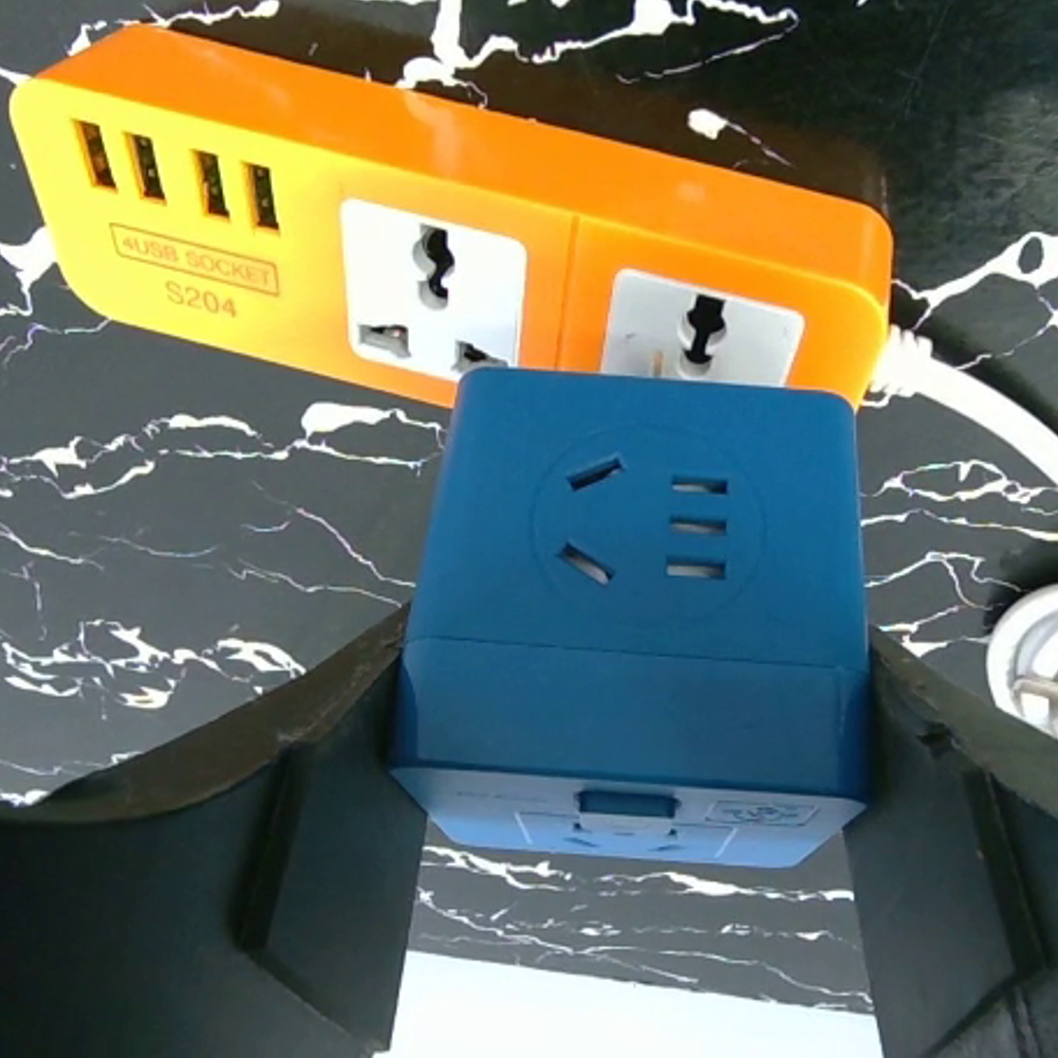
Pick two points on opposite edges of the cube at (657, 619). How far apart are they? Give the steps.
Physical size ≈ 5.7 cm
Endpoints: (413, 602), (866, 634)
Apparent size = √((866 - 413)² + (634 - 602)²) = 454 px
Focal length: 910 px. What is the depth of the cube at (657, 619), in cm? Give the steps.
Depth = focal length · physical size / apparent size = 910 · 5.7 / 454 = 11.4 cm
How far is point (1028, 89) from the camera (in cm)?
15.1
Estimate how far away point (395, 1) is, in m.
0.16
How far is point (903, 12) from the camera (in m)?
0.15
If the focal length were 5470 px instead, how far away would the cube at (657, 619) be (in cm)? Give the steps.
Depth = focal length · physical size / apparent size = 5470 · 5.7 / 454 = 68.7 cm
